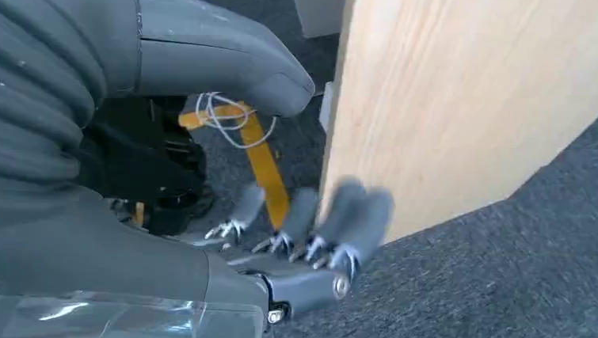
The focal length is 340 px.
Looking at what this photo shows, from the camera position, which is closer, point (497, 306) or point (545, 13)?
point (545, 13)

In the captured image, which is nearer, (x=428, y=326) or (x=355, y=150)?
(x=355, y=150)

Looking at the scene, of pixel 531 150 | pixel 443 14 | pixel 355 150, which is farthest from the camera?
pixel 531 150

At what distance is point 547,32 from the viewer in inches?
14.13

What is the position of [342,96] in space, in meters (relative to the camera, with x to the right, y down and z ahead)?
(0.042, -0.069, 0.330)

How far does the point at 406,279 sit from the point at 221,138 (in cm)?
61.0

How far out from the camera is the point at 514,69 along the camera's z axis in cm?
39.4

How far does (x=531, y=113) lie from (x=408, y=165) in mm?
209

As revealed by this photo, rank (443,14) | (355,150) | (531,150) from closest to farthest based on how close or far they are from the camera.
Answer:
1. (443,14)
2. (355,150)
3. (531,150)

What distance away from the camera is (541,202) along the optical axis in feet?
2.893

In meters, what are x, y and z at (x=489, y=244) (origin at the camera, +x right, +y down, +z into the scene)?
(0.465, 0.185, 0.806)

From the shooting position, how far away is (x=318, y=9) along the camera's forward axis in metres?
1.200

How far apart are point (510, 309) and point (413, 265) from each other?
225mm

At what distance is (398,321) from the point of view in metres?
0.710

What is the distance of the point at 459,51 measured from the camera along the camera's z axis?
1.101 ft

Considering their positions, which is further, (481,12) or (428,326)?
(428,326)

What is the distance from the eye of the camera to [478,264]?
777 mm

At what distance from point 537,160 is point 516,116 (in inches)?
11.18

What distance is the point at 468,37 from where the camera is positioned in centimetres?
32.3

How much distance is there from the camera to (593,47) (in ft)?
1.370

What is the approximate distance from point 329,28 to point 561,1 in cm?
98.6

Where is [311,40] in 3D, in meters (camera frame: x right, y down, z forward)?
(0.046, -0.454, 1.220)

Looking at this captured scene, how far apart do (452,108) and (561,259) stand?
25.83 inches
